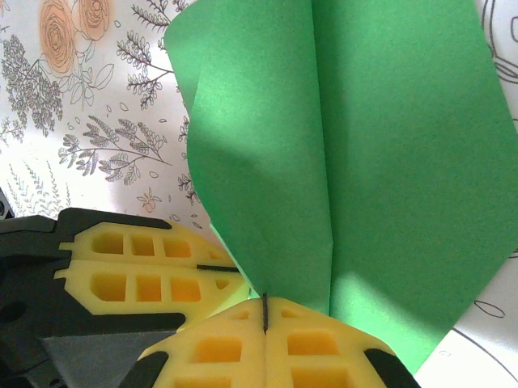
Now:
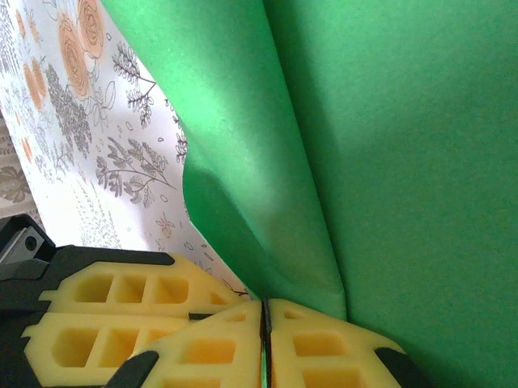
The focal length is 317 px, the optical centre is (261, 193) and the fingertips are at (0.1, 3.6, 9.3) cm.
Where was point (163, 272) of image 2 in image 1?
[165, 234]
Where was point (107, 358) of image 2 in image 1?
[141, 295]
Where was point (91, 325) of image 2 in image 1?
[117, 271]
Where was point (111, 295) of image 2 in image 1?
[126, 249]
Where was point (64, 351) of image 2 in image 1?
[101, 289]
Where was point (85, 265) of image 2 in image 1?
[92, 224]
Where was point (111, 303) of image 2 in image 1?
[128, 255]
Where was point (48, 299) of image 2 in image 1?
[68, 249]
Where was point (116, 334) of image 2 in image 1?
[143, 278]
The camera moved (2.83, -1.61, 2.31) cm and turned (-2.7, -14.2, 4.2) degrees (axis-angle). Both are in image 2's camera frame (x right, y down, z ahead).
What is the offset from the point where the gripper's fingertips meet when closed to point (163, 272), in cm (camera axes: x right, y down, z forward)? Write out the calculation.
In image 1: (165, 234)
Lens distortion: small
Without the rotation = (165, 234) rotated by (2.7, 14.2, -4.2) degrees = (249, 221)
Parallax in x = 249 - 163 = 86 px
Pixels from centre = 249 - 261 = -12 px
Depth = (focal length × move right - pixels from centre × move ahead) / parallax = (317 × 2.83 - (-12) × 2.31) / 86 = (897.11 - (-27.72)) / 86 = 924.83 / 86 = 10.8 cm
Right of the camera = (x - centre x) × depth / focal length = (163 - 261) × 10.8 / 317 = -3.3 cm
Down from the camera = (y - centre y) × depth / focal length = (272 - 193) × 10.8 / 317 = 2.7 cm
Offset = (right, down, depth) - fingertips = (-3.3, 2.7, 10.8) - (0.1, 3.6, 9.3) = (-3.4, -0.9, 1.5) cm
Between the fingers? no
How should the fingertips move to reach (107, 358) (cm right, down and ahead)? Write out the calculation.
In image 1: (141, 295)
Lens distortion: small
Without the rotation = (141, 295) rotated by (2.7, 14.2, -4.2) degrees = (232, 279)
Parallax in x = 232 - 107 = 125 px
Pixels from centre = 232 - 261 = -29 px
Depth = (focal length × move right - pixels from centre × move ahead) / parallax = (317 × 2.83 - (-29) × 2.31) / 125 = (897.11 - (-66.99)) / 125 = 964.1 / 125 = 7.7 cm
Right of the camera = (x - centre x) × depth / focal length = (107 - 261) × 7.7 / 317 = -3.7 cm
Down from the camera = (y - centre y) × depth / focal length = (358 - 193) × 7.7 / 317 = 4.0 cm
Offset = (right, down, depth) - fingertips = (-3.7, 4.0, 7.7) - (0.1, 3.6, 9.3) = (-3.8, 0.4, -1.6) cm
Between the fingers? maybe
